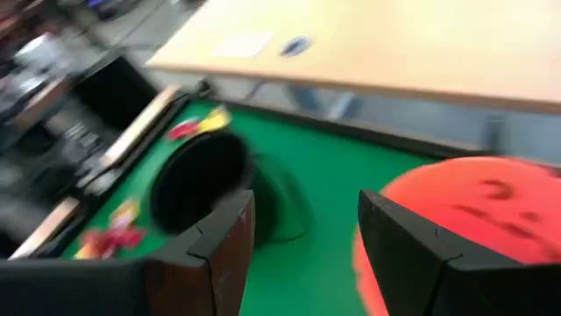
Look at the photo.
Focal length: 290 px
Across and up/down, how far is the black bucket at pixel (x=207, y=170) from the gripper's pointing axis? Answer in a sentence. The gripper should go 134 mm left and 137 mm down.
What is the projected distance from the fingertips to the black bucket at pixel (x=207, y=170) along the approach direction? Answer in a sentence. That'd be 347 mm.
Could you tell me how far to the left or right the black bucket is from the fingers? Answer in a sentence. That's 134 mm left.
